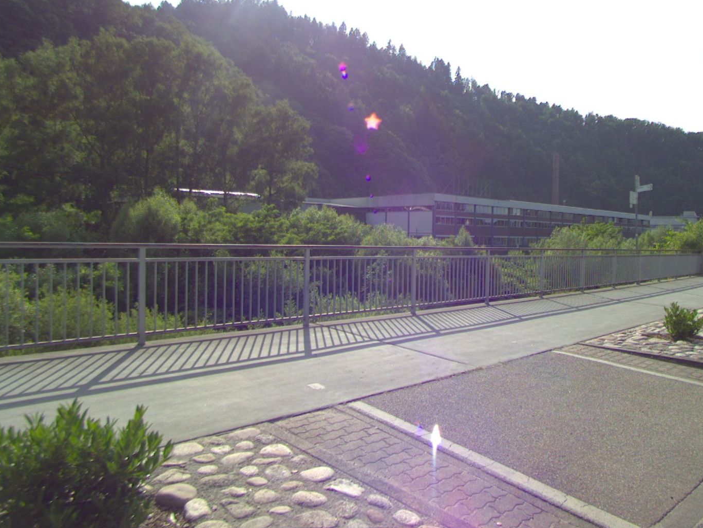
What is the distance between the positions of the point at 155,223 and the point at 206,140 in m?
33.8

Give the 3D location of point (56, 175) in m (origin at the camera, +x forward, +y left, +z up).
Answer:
(57.05, 32.04, 9.37)

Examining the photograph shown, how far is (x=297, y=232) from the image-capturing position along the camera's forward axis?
44.2 metres

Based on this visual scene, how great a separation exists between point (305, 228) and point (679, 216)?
95.5ft

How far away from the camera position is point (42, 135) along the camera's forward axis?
192ft

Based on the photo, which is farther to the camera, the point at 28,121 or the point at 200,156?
the point at 200,156

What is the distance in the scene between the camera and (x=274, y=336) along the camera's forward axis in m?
27.6

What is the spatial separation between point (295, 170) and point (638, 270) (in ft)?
217

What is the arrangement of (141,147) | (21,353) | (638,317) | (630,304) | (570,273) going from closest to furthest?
1. (638,317)
2. (630,304)
3. (570,273)
4. (21,353)
5. (141,147)

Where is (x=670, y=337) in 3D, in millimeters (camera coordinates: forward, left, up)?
(7635, -4923, -1087)

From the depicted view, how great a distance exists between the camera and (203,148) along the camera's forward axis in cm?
6799

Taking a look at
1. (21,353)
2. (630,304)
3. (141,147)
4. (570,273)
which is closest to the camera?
(630,304)

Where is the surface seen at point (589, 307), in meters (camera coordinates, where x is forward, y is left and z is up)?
(10.81, -5.17, -0.89)

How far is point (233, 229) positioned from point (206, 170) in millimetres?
33181

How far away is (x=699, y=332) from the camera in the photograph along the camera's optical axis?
310 inches

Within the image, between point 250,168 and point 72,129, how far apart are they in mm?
22709

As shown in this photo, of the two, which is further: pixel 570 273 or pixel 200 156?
pixel 200 156

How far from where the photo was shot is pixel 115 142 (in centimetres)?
5971

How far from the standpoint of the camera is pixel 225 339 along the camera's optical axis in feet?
85.6

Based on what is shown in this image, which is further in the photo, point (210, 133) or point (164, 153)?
point (210, 133)

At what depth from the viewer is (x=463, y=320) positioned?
28.5ft

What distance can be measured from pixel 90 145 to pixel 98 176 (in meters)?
7.42

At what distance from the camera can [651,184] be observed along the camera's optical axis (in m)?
16.7
